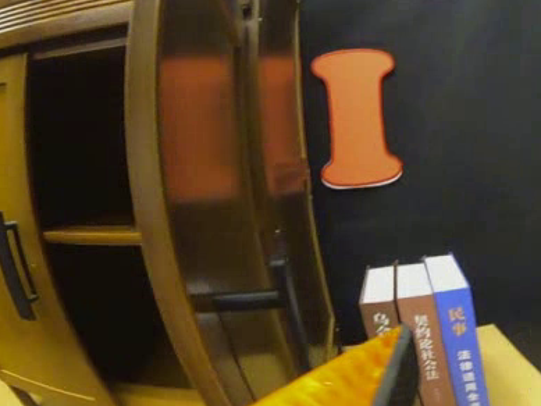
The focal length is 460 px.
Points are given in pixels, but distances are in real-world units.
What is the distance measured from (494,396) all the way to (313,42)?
2.909 feet

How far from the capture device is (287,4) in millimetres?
667

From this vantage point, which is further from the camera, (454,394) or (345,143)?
(345,143)

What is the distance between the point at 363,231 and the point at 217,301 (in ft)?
2.688

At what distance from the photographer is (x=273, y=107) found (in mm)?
544

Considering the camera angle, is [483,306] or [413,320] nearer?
[413,320]

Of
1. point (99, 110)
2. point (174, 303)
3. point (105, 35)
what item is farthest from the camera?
point (99, 110)

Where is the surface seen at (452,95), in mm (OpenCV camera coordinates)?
(404, -275, 910)

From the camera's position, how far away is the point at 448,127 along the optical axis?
36.32 inches

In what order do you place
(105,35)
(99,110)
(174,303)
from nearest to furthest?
(174,303)
(105,35)
(99,110)

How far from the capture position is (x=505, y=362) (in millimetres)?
702

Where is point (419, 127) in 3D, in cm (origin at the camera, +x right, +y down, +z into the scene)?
(32.9, -19.1, 93.5)

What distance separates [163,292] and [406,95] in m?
0.892

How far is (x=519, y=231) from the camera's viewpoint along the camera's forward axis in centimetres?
91.8

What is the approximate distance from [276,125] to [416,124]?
1.635ft

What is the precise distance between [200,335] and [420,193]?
0.870 metres

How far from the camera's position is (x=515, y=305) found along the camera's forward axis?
94.5cm

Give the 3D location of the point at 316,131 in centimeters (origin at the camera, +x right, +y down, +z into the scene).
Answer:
(10.1, -17.9, 98.1)

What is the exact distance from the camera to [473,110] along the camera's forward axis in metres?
0.905

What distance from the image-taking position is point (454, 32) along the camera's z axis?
0.890 meters

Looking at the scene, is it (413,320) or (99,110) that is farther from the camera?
(99,110)

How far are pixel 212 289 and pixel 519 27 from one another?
102.2cm

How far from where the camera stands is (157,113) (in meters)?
0.160
